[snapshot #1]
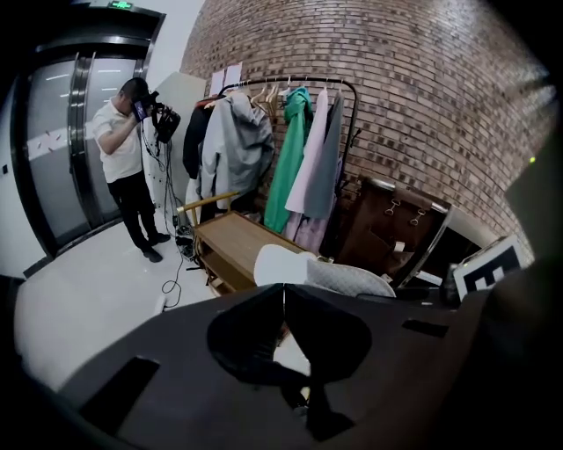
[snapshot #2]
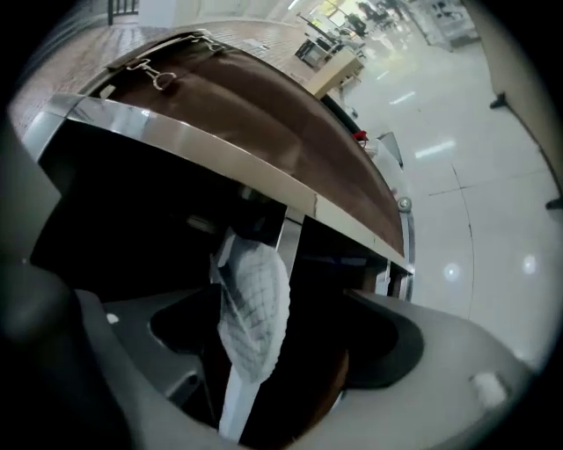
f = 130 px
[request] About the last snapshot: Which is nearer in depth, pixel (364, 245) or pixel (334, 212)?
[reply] pixel (334, 212)
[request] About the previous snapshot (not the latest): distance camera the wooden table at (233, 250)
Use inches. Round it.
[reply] ~22 inches
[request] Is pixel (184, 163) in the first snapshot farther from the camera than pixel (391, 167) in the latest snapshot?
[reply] yes
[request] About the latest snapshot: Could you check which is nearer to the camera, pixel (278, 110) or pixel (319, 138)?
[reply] pixel (278, 110)
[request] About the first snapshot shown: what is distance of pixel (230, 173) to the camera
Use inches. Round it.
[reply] ~32 inches
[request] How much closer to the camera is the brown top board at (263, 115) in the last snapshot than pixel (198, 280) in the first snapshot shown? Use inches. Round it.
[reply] 35 inches
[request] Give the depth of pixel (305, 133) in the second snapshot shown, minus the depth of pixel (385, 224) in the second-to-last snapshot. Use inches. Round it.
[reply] -9 inches
